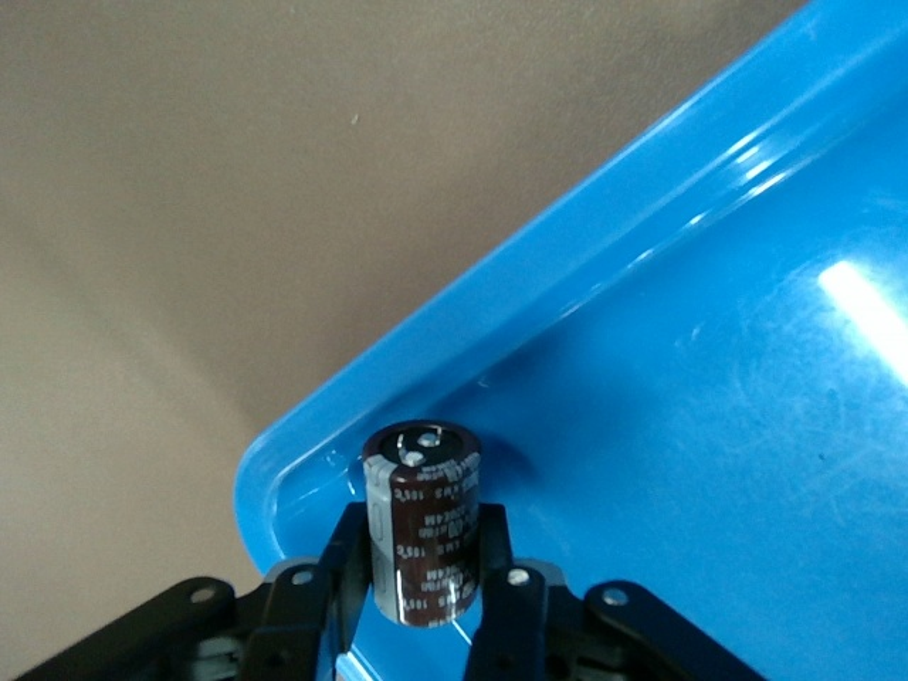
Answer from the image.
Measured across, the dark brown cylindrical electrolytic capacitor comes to 1.1 in.
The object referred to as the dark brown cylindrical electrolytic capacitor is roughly 2.1 in long.
